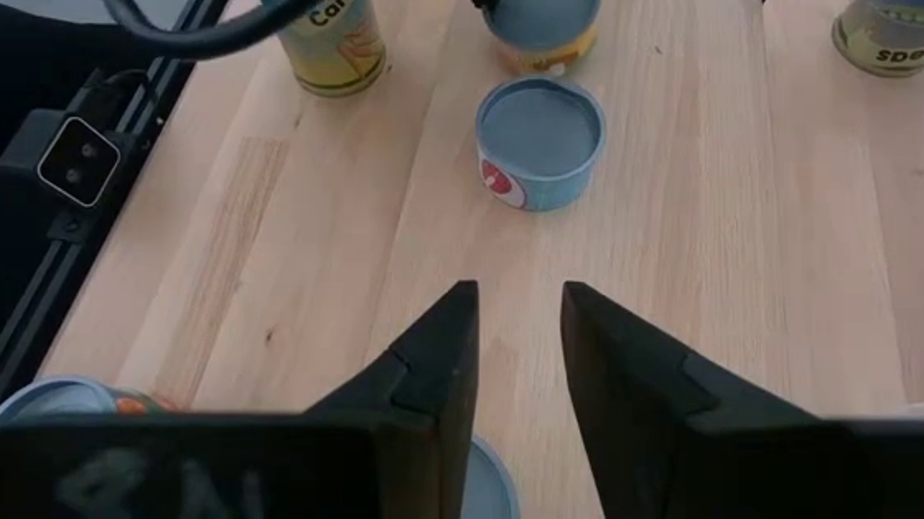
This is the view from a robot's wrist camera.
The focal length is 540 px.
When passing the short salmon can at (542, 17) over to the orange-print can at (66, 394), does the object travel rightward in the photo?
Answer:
no
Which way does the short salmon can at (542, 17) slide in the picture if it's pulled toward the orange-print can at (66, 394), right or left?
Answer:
left
